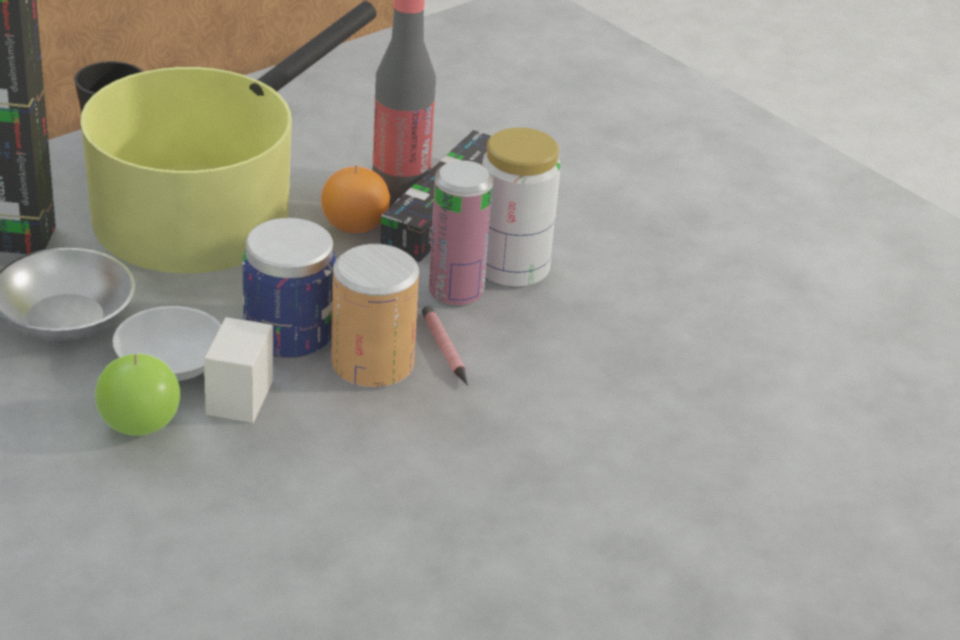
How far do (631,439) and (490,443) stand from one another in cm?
12.4

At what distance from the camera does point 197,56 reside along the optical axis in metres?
2.360

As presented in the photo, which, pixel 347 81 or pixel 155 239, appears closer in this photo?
pixel 155 239

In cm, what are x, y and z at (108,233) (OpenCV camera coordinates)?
(-35.6, -8.3, 176.6)

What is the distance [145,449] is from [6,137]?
0.346 m

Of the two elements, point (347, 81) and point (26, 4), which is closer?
point (26, 4)

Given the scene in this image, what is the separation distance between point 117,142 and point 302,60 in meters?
0.203

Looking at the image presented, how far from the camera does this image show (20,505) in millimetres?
1485

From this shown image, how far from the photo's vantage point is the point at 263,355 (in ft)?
5.194

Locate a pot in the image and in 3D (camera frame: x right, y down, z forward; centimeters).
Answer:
(195, 139), at (-29.3, -18.6, 189.2)

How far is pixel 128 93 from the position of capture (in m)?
1.831

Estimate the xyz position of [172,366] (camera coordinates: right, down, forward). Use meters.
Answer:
(-0.273, 0.041, 1.637)

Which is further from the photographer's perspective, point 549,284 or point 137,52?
point 137,52

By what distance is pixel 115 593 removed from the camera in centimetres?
141.3

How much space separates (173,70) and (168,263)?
217mm

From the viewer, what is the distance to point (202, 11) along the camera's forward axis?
2.329 metres

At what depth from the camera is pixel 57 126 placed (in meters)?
2.266

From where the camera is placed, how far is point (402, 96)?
179.6 centimetres
